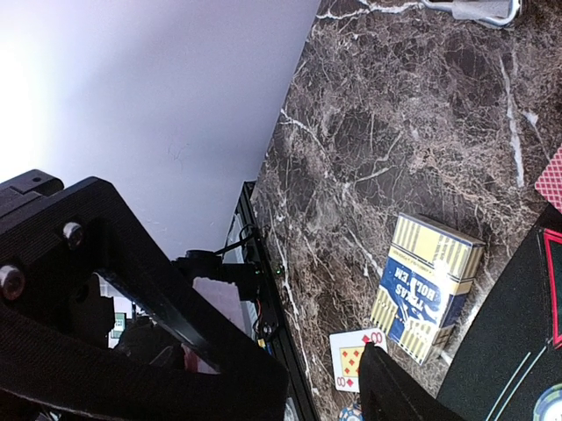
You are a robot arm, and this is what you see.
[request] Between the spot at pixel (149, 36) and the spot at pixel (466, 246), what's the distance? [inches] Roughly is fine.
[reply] Around 18 inches, point to point.
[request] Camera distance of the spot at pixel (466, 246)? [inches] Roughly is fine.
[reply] 6 inches, roughly.
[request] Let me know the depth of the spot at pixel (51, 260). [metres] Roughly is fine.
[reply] Approximately 0.05 metres.
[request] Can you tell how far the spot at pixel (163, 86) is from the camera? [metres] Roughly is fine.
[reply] Maybe 0.43 metres.
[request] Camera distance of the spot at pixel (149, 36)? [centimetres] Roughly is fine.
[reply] It's roughly 37 centimetres from the lens.
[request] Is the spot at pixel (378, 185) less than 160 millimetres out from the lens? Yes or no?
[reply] No
